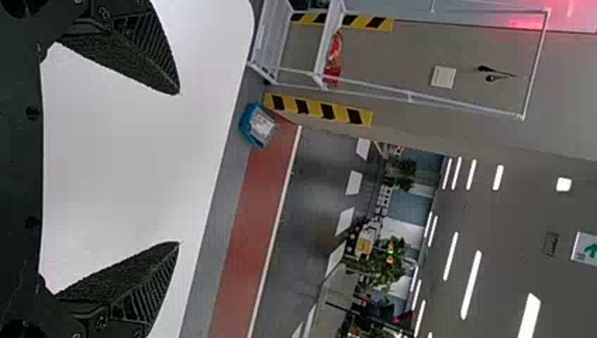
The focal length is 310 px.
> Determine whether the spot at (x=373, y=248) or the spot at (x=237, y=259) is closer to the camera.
spot at (x=237, y=259)
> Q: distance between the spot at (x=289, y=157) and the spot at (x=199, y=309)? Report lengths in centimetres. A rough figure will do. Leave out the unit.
158
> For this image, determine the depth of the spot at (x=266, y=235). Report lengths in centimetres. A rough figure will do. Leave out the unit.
301
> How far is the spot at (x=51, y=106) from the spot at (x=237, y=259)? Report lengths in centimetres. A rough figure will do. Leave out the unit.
241
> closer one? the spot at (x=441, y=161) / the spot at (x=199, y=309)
spot at (x=199, y=309)
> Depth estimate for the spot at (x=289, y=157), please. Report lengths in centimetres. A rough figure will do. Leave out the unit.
309
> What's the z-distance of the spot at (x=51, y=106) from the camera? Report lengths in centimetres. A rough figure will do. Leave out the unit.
26
